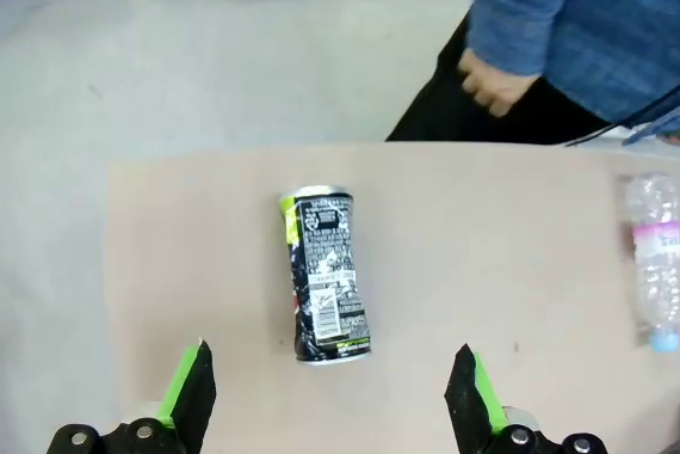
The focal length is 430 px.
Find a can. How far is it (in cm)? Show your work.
Position in the image: (331, 320)
Edge pixels: (316, 185), (334, 362)
Apparent size = √((334 − 316)² + (362 − 185)²) = 178 px
Physical size ≈ 11.2 cm
Depth = focal length × physical size ÷ apparent size = 430 × 11.2 ÷ 178 = 27.1 cm
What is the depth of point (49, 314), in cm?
109.6
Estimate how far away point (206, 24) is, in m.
1.165
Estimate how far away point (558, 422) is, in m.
0.320
